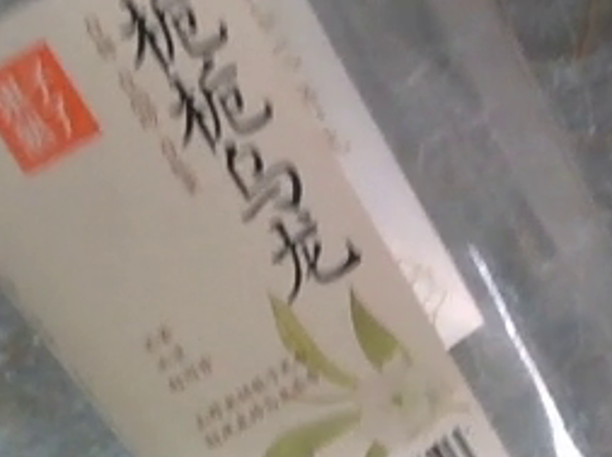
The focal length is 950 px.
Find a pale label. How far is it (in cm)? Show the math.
Pixel: (114, 139)
Endpoints: (80, 381), (354, 195)
Apparent size = √((354 - 80)² + (381 - 195)²) = 331 px
True size ≈ 3.7 cm
Depth = focal length × true size / apparent size = 950 × 3.7 / 331 = 10.6 cm
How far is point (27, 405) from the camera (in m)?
0.14
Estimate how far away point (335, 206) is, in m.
0.11
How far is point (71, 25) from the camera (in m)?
0.10
